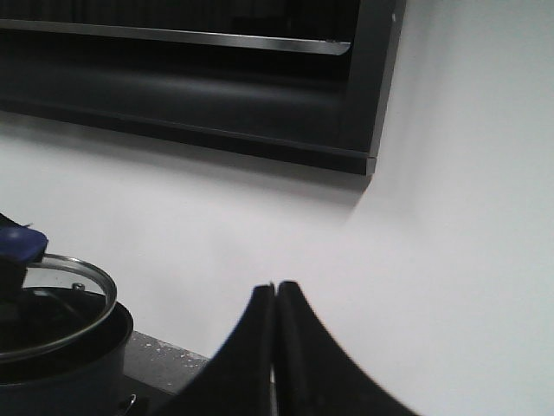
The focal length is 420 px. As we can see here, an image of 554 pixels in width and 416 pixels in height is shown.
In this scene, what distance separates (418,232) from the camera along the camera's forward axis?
478 millimetres

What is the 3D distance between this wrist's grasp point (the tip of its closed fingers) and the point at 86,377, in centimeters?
27.3

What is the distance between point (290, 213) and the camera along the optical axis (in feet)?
1.763

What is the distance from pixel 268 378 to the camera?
7.0 cm

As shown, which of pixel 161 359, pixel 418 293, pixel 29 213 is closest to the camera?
pixel 418 293

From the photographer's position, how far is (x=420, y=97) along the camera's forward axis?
46.3 cm

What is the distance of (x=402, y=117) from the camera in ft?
1.550

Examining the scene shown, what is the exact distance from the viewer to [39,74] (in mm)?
637

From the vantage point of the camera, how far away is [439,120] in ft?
1.504

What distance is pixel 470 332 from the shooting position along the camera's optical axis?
468 mm

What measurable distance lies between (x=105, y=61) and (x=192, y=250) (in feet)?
0.953

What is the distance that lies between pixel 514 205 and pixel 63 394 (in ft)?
1.439

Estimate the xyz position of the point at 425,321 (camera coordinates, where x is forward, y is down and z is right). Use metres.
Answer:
(0.486, 0.139, 0.165)

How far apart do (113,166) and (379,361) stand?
1.512 feet

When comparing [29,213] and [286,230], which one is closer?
[286,230]

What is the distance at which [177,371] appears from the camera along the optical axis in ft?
1.853

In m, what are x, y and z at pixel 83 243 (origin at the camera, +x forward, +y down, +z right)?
(0.678, 0.070, -0.313)

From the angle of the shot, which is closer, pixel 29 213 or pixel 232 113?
pixel 232 113

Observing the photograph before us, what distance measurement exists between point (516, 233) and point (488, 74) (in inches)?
6.52

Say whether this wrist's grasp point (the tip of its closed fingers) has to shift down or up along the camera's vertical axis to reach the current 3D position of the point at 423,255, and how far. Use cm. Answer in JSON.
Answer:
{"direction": "down", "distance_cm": 3.1}

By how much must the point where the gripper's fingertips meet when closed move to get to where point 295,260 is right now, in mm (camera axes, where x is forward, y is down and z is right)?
(424, 47, 19)

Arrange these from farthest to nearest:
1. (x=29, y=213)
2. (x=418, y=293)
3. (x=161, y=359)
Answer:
(x=29, y=213) → (x=161, y=359) → (x=418, y=293)

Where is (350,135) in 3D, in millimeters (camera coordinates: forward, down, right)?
(436, -65, 72)

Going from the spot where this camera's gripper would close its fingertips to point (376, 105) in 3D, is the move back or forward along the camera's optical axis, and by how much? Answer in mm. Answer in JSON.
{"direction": "forward", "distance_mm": 305}

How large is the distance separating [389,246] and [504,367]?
0.565 ft

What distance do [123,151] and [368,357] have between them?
1.456ft

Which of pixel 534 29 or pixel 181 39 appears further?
pixel 181 39
